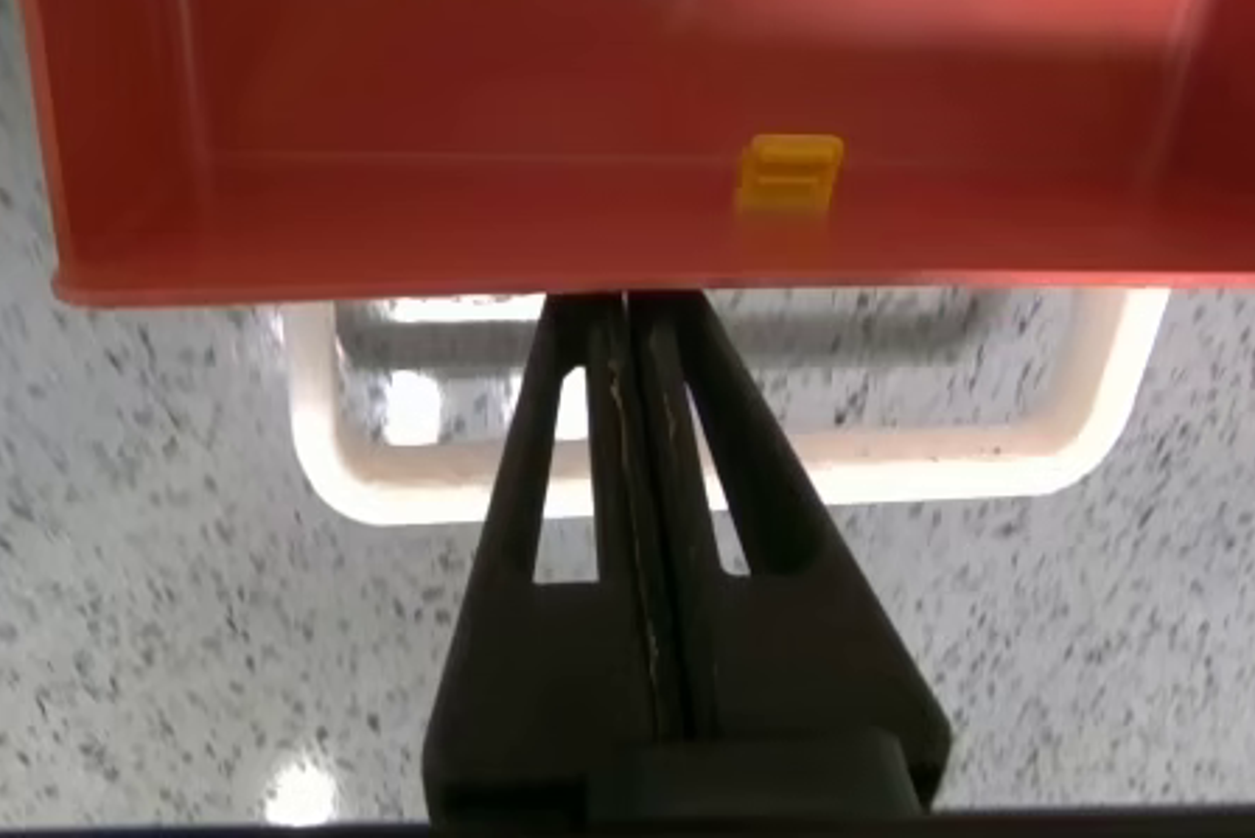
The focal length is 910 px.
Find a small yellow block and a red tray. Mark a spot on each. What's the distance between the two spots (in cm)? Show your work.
Small yellow block: at (791, 163), depth ≈ 14.9 cm
Red tray: at (424, 54), depth ≈ 15.5 cm
Difference across the image ≈ 6.4 cm
Depth difference = 15.5 − 14.9 = 0.6 cm
Distance = √(difference across the image² + depth difference²) = √(6.4² + 0.6²) = 6.4 cm
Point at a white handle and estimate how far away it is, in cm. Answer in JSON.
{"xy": [399, 486], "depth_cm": 18.1}
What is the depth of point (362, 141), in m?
0.158
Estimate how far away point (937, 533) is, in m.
0.218
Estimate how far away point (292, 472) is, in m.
0.186
